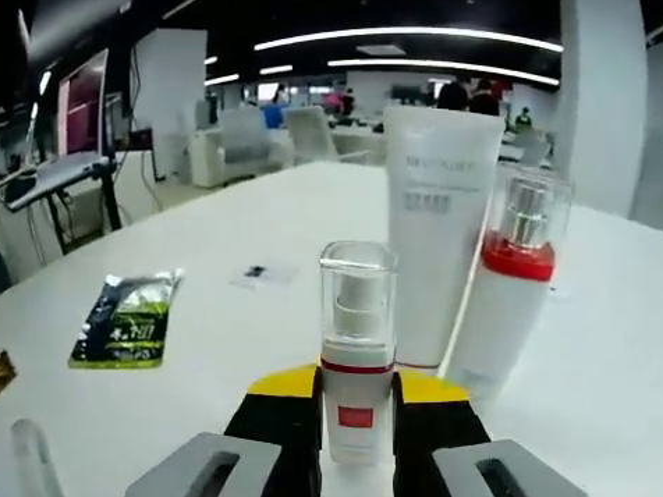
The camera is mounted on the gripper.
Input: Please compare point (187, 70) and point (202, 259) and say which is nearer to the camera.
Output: Point (202, 259).
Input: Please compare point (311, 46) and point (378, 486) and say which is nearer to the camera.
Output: Point (378, 486).
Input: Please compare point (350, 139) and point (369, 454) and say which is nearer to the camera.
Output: Point (369, 454).
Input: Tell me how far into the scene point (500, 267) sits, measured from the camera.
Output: 12 centimeters.
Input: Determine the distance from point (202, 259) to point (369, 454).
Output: 33 centimeters.
